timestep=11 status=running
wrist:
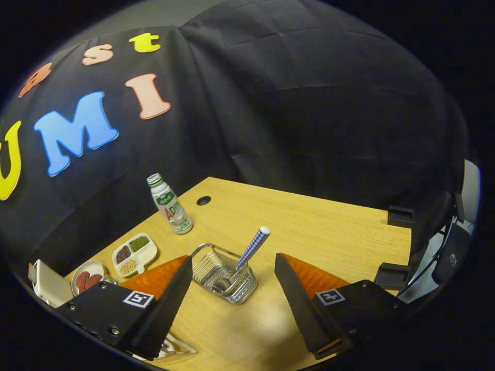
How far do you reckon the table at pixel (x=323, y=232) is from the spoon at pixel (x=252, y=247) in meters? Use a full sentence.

Between the table at pixel (x=323, y=232) and the spoon at pixel (x=252, y=247), the distance is 0.239m.

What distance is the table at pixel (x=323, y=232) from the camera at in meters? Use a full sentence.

From the viewpoint of this photo, the table at pixel (x=323, y=232) is 0.326m away.

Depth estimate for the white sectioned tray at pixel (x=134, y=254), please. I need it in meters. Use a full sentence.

The white sectioned tray at pixel (x=134, y=254) sits 0.360m from the camera.

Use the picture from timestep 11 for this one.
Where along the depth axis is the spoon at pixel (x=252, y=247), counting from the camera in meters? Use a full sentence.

From where the picture was taken, the spoon at pixel (x=252, y=247) is about 0.154m away.

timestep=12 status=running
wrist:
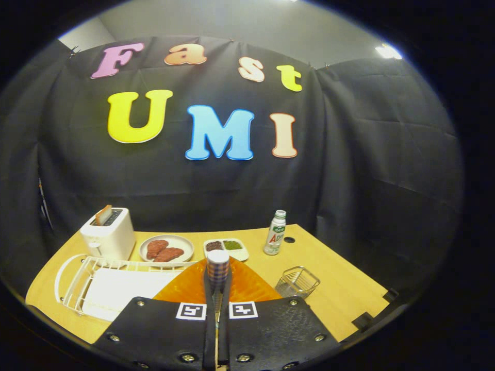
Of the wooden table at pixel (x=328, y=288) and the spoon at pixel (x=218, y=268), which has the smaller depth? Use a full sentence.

Between the wooden table at pixel (x=328, y=288) and the spoon at pixel (x=218, y=268), the one more in the foreground is the spoon.

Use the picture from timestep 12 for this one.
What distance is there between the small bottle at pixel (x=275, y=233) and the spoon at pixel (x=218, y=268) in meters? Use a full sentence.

The distance from the small bottle at pixel (x=275, y=233) to the spoon at pixel (x=218, y=268) is 0.501m.

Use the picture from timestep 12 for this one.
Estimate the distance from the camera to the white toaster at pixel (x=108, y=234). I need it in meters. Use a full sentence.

The distance between the lens and the white toaster at pixel (x=108, y=234) is 0.321m.

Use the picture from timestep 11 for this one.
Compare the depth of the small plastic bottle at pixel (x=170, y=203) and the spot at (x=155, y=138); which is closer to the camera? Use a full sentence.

Comparing the small plastic bottle at pixel (x=170, y=203) with the spot at (x=155, y=138), the nearer to the camera is the small plastic bottle at pixel (x=170, y=203).

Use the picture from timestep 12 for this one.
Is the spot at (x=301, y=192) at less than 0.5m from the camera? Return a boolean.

False

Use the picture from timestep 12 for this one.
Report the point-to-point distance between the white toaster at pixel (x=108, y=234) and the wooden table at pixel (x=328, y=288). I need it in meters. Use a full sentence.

The white toaster at pixel (x=108, y=234) and the wooden table at pixel (x=328, y=288) sit about 0.680m from each other.

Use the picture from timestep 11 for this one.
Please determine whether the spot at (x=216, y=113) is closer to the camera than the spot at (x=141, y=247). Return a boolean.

False

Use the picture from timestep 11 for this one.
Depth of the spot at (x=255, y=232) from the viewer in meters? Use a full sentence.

The estimated depth of the spot at (x=255, y=232) from the camera is 0.389m.

